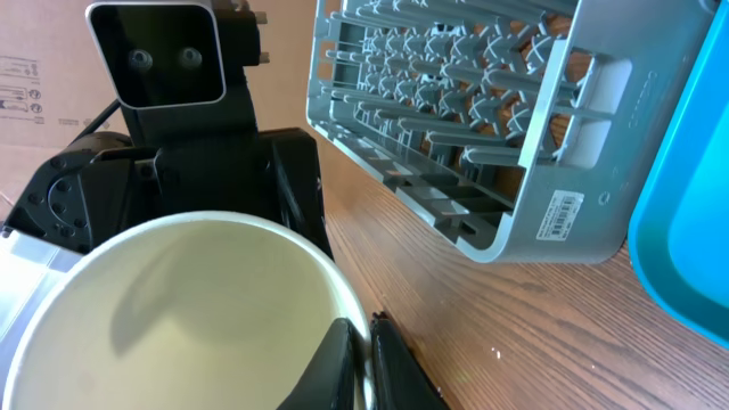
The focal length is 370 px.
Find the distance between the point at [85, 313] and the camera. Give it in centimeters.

8.9 centimeters

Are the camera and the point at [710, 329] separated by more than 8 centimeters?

yes

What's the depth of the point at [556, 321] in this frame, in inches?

11.9 inches

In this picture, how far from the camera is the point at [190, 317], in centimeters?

11.3 centimeters

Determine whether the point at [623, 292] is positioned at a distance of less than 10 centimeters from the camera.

no

